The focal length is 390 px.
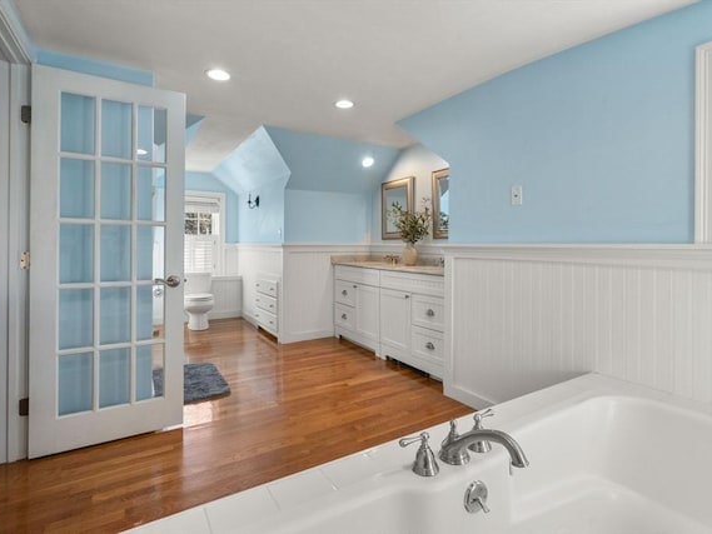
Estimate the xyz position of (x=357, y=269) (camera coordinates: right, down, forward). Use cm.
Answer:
(2, 3, 414)

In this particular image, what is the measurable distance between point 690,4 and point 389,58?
4.43 feet

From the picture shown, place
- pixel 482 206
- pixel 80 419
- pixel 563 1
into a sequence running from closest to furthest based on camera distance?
1. pixel 563 1
2. pixel 80 419
3. pixel 482 206

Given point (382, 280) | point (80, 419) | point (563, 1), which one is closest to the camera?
point (563, 1)

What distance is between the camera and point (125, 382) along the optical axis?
2.25 meters

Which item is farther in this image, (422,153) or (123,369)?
(422,153)

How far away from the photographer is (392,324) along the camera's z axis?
3576mm

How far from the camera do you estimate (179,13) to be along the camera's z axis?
1.81 meters

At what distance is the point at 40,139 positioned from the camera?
197cm

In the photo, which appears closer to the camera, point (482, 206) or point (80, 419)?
point (80, 419)

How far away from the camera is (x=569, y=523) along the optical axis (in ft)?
4.61

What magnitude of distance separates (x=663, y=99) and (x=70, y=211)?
2901mm

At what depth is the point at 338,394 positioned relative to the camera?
2.85 meters

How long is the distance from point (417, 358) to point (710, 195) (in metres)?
2.19

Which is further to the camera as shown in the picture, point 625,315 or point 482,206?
point 482,206

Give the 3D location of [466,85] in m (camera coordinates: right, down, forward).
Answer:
(0.73, -1.20, 2.60)

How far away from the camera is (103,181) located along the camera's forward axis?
7.10ft

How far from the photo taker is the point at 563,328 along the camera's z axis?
81.7 inches

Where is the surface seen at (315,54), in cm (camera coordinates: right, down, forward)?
(-22, -119, 221)

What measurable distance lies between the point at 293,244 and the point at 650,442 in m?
3.48

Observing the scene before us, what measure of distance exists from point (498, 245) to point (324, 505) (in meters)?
1.87

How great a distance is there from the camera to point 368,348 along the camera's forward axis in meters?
3.99

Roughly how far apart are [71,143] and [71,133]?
52mm
